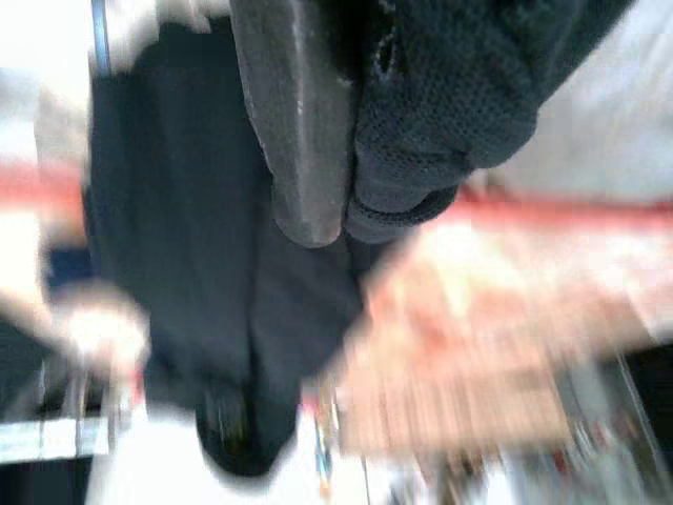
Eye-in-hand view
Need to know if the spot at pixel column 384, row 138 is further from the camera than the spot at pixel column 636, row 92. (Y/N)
N
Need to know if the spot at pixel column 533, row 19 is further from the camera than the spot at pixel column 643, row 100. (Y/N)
N
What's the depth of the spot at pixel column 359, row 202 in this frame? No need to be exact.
It's 80 mm away.
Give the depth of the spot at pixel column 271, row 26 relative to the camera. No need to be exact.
That's 64 mm.
